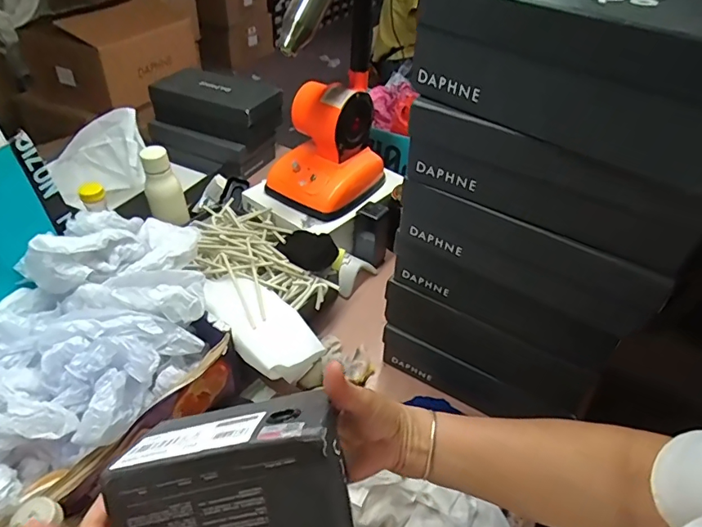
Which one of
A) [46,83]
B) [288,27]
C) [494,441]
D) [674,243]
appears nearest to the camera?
[494,441]

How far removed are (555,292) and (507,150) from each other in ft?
0.565

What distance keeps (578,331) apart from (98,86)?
2.193 metres

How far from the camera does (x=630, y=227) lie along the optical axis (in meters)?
0.455

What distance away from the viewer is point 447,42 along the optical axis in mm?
446

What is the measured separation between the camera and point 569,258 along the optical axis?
1.628 ft

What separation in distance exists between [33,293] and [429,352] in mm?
570

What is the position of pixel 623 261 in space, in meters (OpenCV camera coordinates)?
(0.268, -0.002, 0.469)

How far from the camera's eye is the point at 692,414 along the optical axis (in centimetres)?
115.8

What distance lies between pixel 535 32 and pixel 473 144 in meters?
0.120

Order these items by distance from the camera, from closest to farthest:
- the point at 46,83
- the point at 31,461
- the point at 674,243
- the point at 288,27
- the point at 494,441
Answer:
the point at 494,441 → the point at 674,243 → the point at 31,461 → the point at 288,27 → the point at 46,83

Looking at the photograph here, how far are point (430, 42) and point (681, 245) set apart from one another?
30.5cm

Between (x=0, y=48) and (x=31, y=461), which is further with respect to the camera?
(x=0, y=48)

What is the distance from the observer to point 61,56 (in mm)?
2040

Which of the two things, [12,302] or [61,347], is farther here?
[12,302]

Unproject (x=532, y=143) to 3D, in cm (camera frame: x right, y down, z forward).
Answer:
(17.0, -11.2, 44.7)

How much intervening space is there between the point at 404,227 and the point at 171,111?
833 millimetres

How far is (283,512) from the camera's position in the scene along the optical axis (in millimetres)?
319

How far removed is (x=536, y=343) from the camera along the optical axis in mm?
619

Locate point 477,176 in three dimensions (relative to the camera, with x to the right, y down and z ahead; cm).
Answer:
(13.5, -9.3, 50.8)

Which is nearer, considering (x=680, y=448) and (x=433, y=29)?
(x=680, y=448)

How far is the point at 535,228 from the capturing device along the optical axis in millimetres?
504

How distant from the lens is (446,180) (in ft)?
1.748
